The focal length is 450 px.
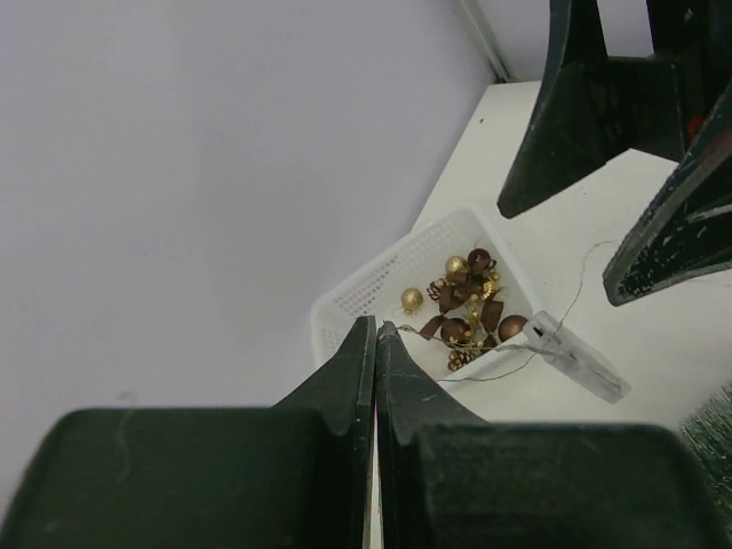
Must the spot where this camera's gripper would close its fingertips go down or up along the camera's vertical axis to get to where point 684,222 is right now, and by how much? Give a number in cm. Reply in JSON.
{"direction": "up", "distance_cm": 3.7}

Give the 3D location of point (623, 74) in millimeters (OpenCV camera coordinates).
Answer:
(124, -99, 218)

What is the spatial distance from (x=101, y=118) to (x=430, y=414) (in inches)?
23.16

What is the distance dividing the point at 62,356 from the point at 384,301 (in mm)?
487

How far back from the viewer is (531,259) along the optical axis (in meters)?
0.699

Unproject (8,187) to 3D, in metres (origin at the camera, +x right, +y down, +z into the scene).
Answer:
(-0.393, -0.095, 0.478)

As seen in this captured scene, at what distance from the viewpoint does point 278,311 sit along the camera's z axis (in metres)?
0.749

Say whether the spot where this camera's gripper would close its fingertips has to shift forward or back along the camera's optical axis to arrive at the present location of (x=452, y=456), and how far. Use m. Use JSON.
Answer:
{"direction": "back", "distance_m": 0.118}

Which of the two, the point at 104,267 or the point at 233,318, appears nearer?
the point at 104,267

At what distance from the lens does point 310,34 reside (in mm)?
666

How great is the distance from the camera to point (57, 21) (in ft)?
1.546

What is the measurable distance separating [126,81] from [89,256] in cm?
21.6

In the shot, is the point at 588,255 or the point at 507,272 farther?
the point at 507,272

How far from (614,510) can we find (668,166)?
748mm

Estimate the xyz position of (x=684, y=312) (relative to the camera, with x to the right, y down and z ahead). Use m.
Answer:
(0.381, 0.046, 0.538)

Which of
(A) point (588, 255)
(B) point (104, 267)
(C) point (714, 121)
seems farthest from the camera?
(A) point (588, 255)

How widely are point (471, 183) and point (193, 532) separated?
2.836ft

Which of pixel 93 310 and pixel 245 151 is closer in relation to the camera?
pixel 93 310

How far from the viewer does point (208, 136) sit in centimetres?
60.5

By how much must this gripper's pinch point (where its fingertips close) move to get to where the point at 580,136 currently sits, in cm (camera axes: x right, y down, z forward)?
(10.9, -9.2, 8.5)

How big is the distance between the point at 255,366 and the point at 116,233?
30.4 cm

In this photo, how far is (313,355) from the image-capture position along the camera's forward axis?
0.820 meters

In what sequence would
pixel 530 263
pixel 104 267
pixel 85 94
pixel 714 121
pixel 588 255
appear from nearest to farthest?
pixel 714 121, pixel 85 94, pixel 104 267, pixel 588 255, pixel 530 263

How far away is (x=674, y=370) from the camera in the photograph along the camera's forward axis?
519 millimetres

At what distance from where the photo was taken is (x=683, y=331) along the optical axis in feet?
1.740

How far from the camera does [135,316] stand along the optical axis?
598mm

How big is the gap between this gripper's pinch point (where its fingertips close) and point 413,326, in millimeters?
633
